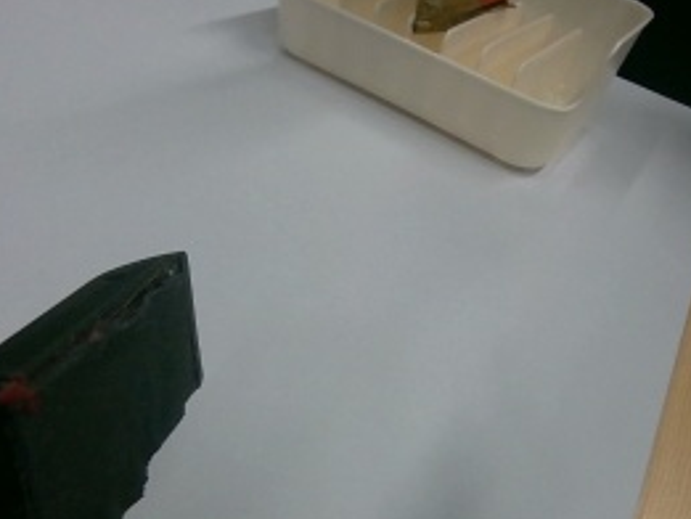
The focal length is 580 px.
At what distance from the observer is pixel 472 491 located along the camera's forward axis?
19.4 centimetres

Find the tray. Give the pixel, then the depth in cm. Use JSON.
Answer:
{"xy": [488, 86], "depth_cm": 32.7}

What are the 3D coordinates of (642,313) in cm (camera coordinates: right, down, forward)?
(15.1, 2.8, 27.6)

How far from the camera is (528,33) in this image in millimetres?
377

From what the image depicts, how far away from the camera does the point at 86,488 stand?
67 mm

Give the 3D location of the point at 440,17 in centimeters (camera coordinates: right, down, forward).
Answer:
(5.9, -15.0, 35.0)

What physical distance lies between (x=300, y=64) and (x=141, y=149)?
15.1cm

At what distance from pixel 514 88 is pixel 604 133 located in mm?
136

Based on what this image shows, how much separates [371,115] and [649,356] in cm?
22.5

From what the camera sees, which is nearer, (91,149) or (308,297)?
(308,297)

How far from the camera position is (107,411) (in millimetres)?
70

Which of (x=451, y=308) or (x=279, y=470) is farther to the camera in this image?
(x=451, y=308)

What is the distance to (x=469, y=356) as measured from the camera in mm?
239

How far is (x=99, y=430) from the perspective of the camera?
6.9 cm

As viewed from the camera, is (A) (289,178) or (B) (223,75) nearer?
(A) (289,178)

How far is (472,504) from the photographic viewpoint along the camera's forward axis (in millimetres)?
191

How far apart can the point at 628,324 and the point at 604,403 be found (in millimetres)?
56

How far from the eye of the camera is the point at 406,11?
368 millimetres
